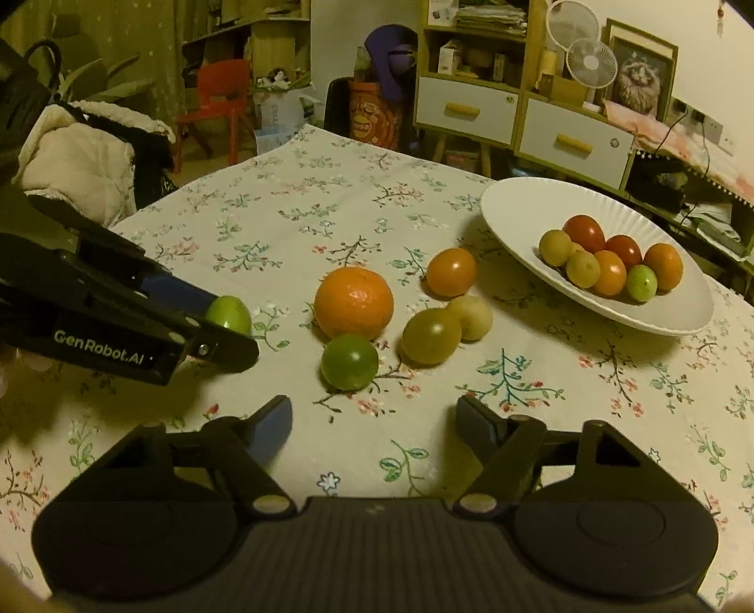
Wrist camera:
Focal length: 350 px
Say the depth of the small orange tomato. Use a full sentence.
The range from the camera to the small orange tomato is 21.0 centimeters.
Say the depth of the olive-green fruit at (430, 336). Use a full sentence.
The range from the camera to the olive-green fruit at (430, 336) is 17.1 centimeters.
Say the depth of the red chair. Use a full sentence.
The range from the camera to the red chair is 129.4 centimeters.
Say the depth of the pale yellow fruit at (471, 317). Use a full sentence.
The range from the camera to the pale yellow fruit at (471, 317) is 18.3 centimeters.
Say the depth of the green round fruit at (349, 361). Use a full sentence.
The range from the camera to the green round fruit at (349, 361) is 16.0 centimeters.
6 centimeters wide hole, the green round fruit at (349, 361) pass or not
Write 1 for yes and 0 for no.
1
